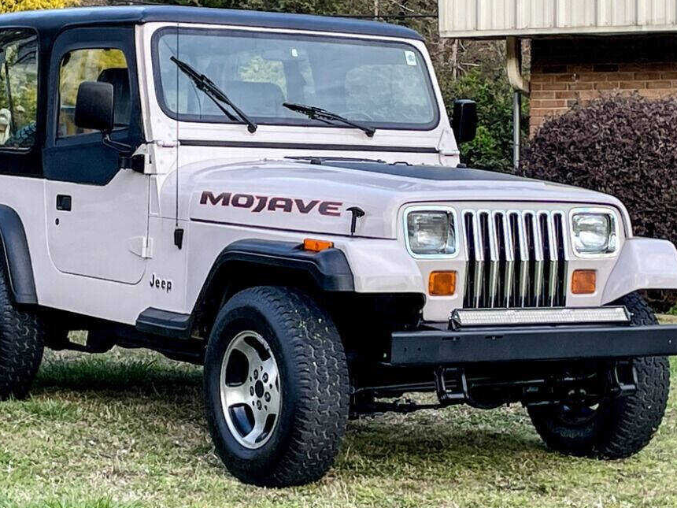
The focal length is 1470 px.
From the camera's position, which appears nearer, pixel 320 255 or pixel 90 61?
pixel 320 255

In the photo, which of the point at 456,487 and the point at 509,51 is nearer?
the point at 456,487

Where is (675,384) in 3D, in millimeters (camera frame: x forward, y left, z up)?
(8498, -1941, -752)

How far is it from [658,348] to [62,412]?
3002 millimetres

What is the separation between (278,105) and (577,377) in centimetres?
188

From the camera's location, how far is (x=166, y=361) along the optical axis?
9449 millimetres

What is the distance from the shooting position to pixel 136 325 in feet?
21.4

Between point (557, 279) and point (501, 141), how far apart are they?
41.2 feet

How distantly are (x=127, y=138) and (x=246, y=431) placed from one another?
5.17 ft

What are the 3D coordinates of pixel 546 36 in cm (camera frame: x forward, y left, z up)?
(1381, -196, 204)

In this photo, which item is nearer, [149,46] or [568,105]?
[149,46]

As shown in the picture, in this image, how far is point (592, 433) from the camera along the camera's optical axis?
6.39 metres

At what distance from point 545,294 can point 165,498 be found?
5.48 feet

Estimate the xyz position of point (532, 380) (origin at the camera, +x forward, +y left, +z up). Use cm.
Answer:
(595, -78, -51)

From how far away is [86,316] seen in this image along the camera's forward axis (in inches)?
277

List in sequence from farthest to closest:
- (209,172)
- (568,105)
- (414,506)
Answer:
1. (568,105)
2. (209,172)
3. (414,506)

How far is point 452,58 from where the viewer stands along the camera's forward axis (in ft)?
73.5

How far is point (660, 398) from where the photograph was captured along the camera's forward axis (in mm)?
6257

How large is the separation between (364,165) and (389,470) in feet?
4.33

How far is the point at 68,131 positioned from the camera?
7.18 m

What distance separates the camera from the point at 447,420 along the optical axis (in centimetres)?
743

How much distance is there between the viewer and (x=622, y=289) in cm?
593

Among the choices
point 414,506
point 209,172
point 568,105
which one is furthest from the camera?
point 568,105
